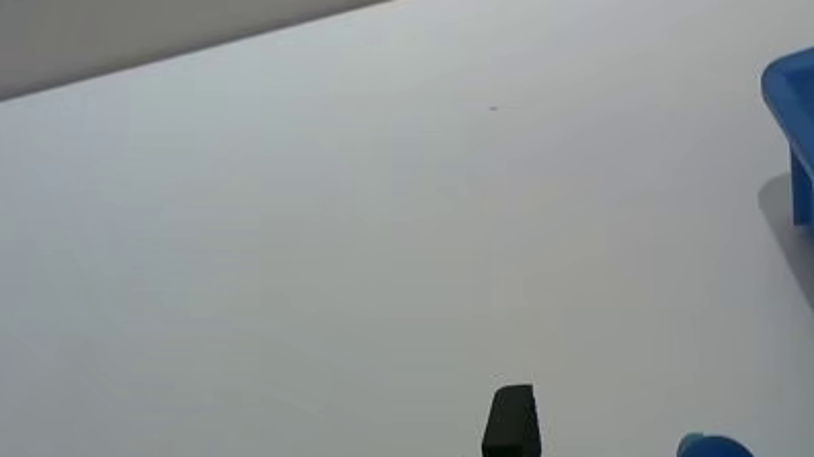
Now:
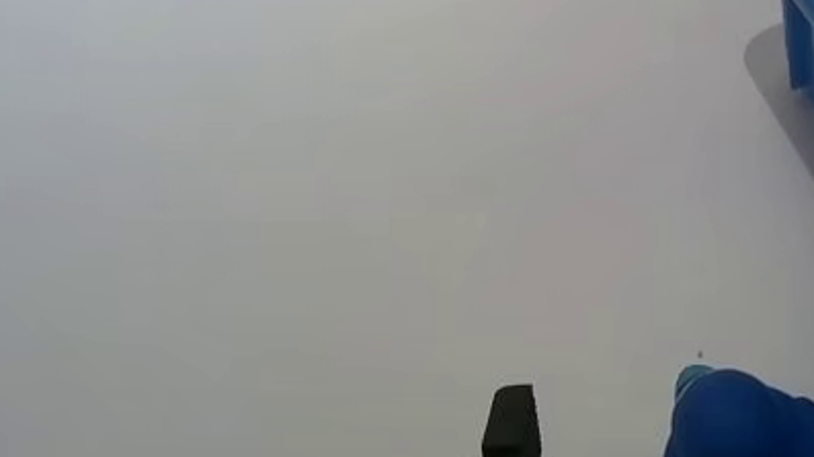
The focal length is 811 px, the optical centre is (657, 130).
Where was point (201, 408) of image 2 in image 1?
[285, 447]
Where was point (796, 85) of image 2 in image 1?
[798, 222]
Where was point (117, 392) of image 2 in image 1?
[216, 427]
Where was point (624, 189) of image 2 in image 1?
[650, 296]
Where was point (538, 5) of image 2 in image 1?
[590, 140]
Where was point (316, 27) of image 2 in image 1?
[405, 143]
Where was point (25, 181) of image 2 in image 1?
[154, 248]
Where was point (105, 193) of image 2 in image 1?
[219, 264]
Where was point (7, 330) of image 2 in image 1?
[130, 369]
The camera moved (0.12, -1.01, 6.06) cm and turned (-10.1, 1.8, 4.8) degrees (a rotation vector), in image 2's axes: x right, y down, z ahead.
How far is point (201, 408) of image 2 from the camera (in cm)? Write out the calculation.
Same point in image 1: (285, 447)
Lens distortion: small
Without the rotation = (285, 447) rotated by (10.1, -1.8, -4.8) degrees = (296, 324)
Parallax in x = 296 - 201 = 95 px
Pixels from centre = 296 - 657 = -361 px
Depth = (focal length · move right - pixels from centre · move ahead) / parallax = (811 · 0.12 - (-361) · 6.06) / 95 = (97.32 - (-2187.66)) / 95 = 2284.98 / 95 = 24.1 cm
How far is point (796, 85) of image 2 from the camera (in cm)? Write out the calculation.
Same point in image 1: (798, 222)
Lens distortion: small
Without the rotation = (798, 222) rotated by (10.1, -1.8, -4.8) degrees = (773, 68)
Parallax in x = 773 - 796 = -23 px
Pixels from centre = 773 - 657 = 116 px
Depth = (focal length · move right - pixels from centre · move ahead) / parallax = (811 · 0.12 - 116 · 6.06) / (-23) = (97.32 - 702.96) / (-23) = -605.64 / (-23) = 26.3 cm
